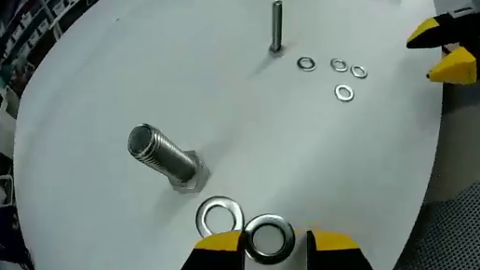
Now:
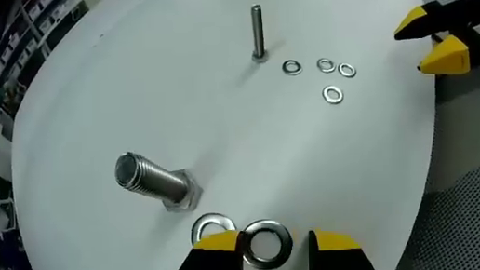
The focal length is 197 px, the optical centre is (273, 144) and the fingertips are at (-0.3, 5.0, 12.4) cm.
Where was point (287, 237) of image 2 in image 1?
[290, 232]
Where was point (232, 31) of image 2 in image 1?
[249, 25]
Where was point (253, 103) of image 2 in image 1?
[266, 95]
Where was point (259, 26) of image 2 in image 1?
[278, 21]
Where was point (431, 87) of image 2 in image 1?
[438, 95]
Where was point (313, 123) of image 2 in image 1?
[323, 118]
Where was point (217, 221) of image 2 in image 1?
[223, 204]
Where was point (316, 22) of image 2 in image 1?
[332, 24]
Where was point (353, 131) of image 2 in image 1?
[361, 130]
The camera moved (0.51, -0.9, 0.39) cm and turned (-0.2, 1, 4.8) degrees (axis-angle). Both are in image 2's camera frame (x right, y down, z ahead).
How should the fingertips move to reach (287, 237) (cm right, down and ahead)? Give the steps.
Same point in image 1: (290, 232)
Lens distortion: too large to triangulate
Depth ≈ 12.5 cm
Right of the camera ≈ 1.0 cm
Down from the camera ≈ 6.4 cm
From the fingertips = (right, down, depth) - fingertips = (1.0, 6.4, 12.5) - (-0.3, 5.0, 12.4) = (1.3, 1.4, 0.1) cm
Is that point where the fingertips would close? maybe
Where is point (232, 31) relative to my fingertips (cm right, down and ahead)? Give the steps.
Same point in image 1: (249, 25)
Lens distortion: too large to triangulate
Depth ≈ 21.0 cm
Right of the camera ≈ -5.1 cm
Down from the camera ≈ -13.9 cm
From the fingertips = (right, down, depth) - fingertips = (-5.1, -13.9, 21.0) - (-0.3, 5.0, 12.4) = (-4.8, -18.9, 8.6) cm
Is that point where the fingertips would close? no
